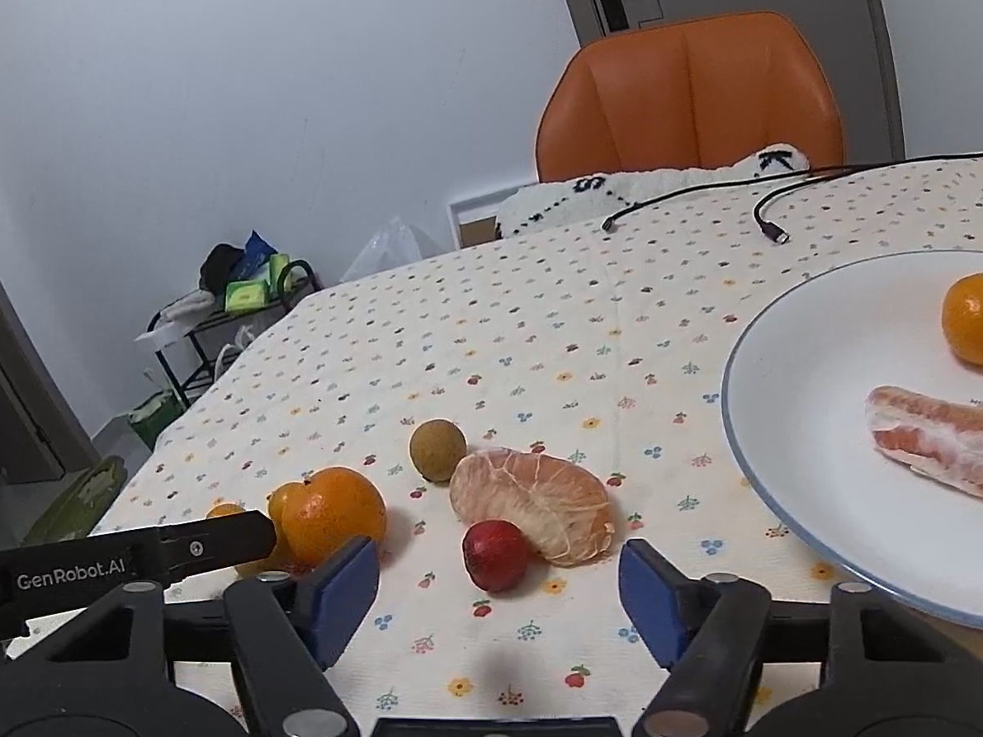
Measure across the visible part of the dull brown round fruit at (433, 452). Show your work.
Physical size: about 2.5 cm
Edge pixels: (421, 473), (452, 423)
Size in the image = sqrt((452 - 421)^2 + (473 - 423)^2) = 59 px
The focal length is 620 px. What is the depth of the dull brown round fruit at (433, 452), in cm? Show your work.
Depth = focal length * physical size / size in the image = 620 * 2.5 / 59 = 26.3 cm
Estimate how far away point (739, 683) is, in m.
0.065
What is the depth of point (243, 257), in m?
1.793
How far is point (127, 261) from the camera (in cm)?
198.9
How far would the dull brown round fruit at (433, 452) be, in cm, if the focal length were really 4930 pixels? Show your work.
Depth = focal length * physical size / size in the image = 4930 * 2.5 / 59 = 208.9 cm
